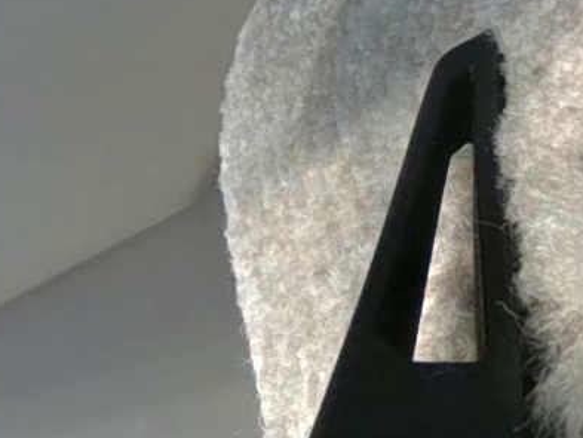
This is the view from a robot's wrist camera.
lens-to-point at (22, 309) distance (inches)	29
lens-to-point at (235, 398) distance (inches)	30
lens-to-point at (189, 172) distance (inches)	26
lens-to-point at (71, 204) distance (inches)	23
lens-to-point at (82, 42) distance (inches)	15
